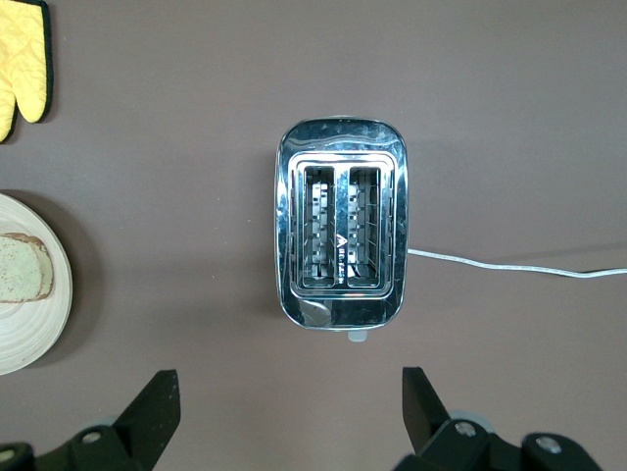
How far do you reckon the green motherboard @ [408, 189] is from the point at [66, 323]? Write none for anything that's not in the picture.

none

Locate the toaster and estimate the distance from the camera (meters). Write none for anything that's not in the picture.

[341, 235], 0.440 m

